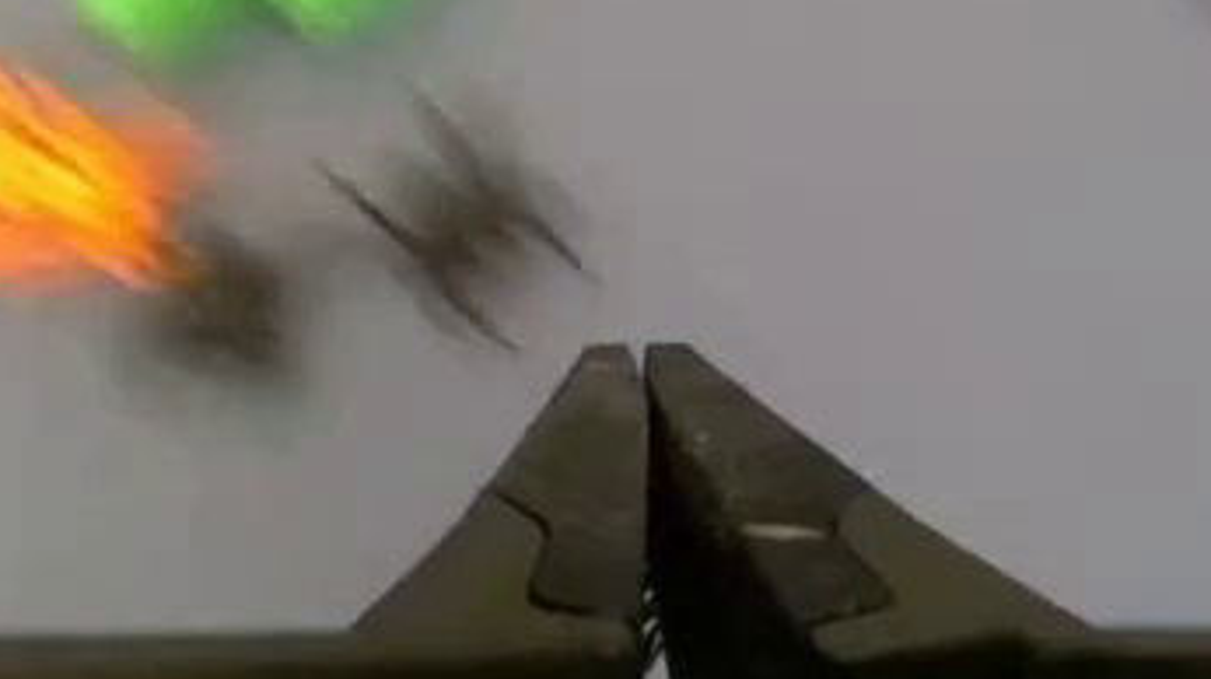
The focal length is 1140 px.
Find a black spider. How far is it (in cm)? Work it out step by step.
Location: (460, 215)
Opposite edges: (412, 261), (517, 163)
Span in the image = sqrt((517 - 412)^2 + (261 - 163)^2) = 144 px
Physical span ≈ 2.1 cm
Distance = focal length * physical span / span in the image = 1140 * 2.1 / 144 = 16.6 cm
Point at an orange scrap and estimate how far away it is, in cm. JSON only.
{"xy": [40, 194], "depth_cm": 15.8}
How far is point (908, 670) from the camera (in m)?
0.052
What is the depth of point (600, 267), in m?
0.163
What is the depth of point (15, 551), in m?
0.150
